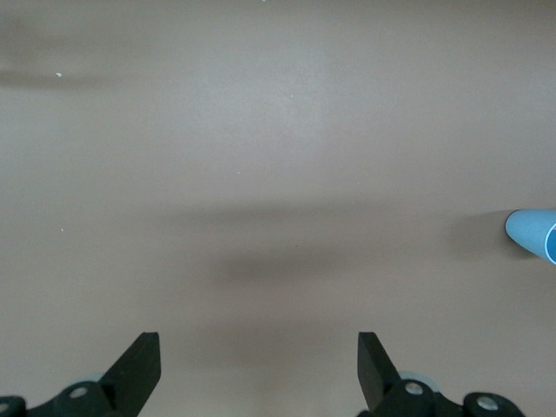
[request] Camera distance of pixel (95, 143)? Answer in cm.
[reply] 53.6 centimeters
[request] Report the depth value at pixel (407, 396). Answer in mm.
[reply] 100 millimeters
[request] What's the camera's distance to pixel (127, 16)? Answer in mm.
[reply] 499 millimeters
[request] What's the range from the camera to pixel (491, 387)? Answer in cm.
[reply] 64.1 centimeters
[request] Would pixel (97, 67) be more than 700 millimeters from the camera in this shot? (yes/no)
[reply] no
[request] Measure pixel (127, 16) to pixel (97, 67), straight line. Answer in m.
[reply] 0.089 meters
